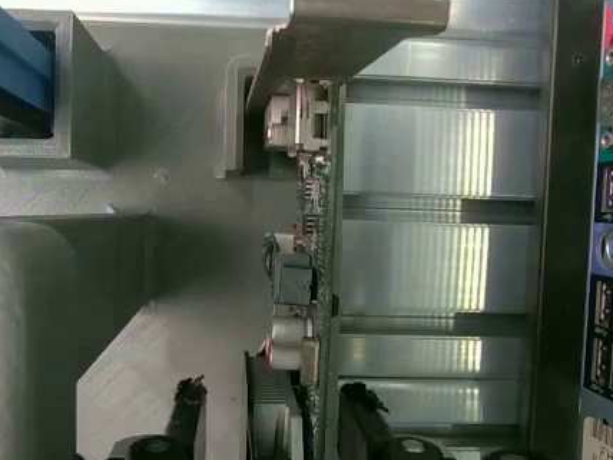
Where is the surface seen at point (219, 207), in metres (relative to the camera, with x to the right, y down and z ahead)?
(-0.029, -0.008, 0.185)

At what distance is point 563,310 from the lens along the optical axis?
0.19 metres

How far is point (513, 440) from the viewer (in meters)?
0.21

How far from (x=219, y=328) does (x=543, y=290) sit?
4.18 inches

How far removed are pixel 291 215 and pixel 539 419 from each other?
0.345 feet

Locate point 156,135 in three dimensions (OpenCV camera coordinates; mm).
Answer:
(-49, -31, 181)

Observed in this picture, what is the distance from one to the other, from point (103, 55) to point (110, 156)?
0.03 m

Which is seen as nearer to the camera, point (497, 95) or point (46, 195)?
point (46, 195)

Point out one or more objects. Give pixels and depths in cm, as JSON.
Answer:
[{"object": "gpu", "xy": [317, 209], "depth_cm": 11.5}]

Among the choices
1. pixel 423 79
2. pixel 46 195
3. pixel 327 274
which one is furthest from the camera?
pixel 423 79

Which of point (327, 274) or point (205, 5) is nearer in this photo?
point (327, 274)

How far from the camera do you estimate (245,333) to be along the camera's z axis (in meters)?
0.19

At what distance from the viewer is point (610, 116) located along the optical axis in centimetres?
18.0

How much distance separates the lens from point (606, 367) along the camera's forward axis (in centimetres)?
18.0

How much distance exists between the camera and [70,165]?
0.516ft

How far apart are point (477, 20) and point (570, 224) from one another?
7.5 cm

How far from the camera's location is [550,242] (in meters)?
0.19

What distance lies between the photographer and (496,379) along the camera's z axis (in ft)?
0.67
